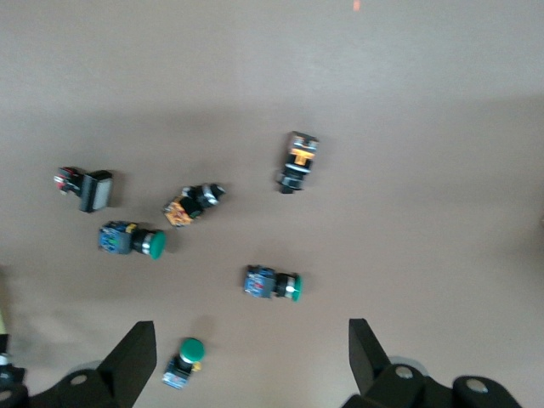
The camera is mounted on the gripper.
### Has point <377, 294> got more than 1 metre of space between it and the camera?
no

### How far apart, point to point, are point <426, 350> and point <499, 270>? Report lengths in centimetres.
about 17.0 centimetres

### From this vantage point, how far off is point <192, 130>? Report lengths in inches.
about 16.1 inches

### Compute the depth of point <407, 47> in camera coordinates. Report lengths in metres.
about 0.383 metres

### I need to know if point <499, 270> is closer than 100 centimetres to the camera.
yes

